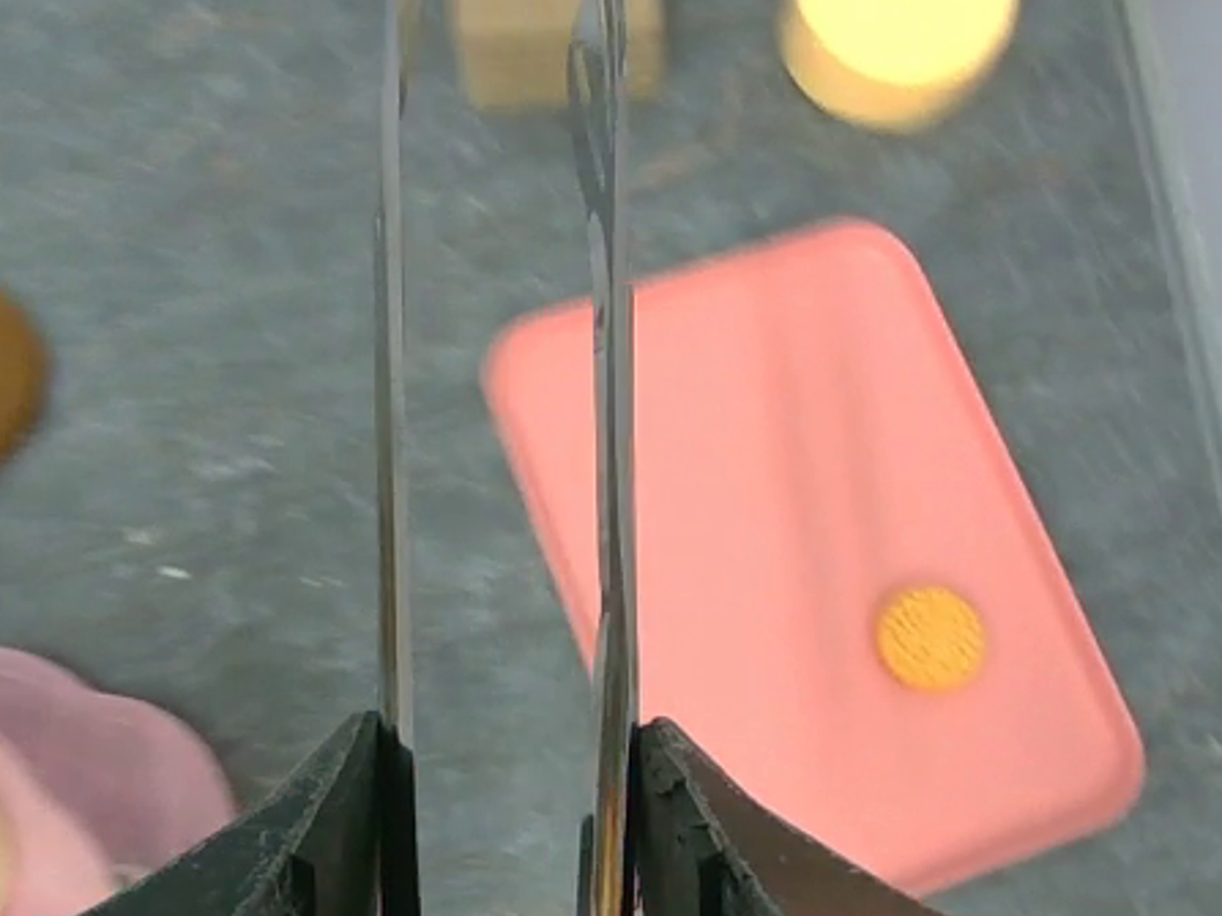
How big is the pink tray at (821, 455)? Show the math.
Actual size ≈ 31.1 cm
Edge pixels: (683, 268), (963, 880)
Size in the image = √((963 - 683)² + (880 - 268)²) = 673 px
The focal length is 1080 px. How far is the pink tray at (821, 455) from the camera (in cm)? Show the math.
Depth = focal length · actual size / size in the image = 1080 · 31.1 / 673 = 49.9 cm
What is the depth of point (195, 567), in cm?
49.9
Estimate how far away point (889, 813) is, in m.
0.473
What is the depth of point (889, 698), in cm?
48.4
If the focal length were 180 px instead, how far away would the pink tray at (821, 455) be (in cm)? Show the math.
Depth = focal length · actual size / size in the image = 180 · 31.1 / 673 = 8.3 cm
